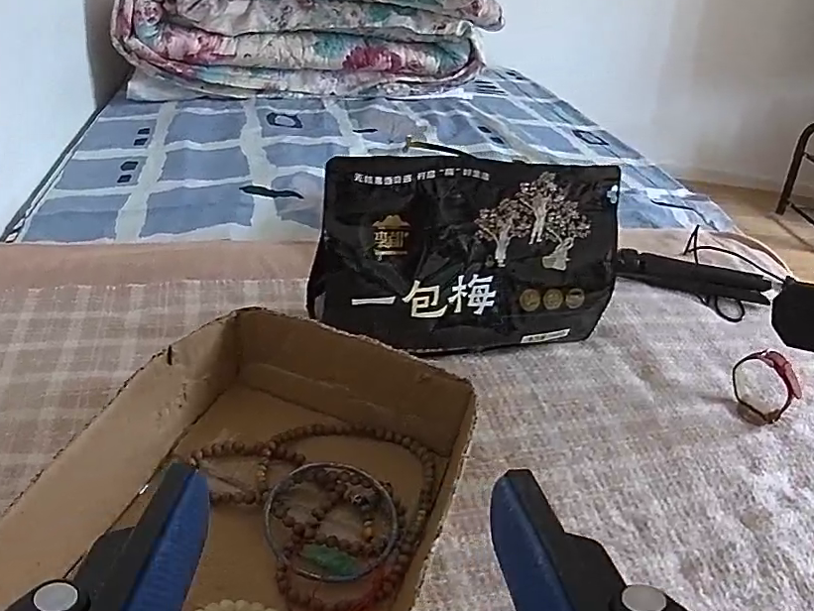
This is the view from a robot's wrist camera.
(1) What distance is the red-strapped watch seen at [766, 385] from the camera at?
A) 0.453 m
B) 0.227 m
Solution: A) 0.453 m
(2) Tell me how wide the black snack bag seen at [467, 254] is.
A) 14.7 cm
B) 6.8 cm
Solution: A) 14.7 cm
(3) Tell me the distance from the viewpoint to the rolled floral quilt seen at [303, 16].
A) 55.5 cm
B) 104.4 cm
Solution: B) 104.4 cm
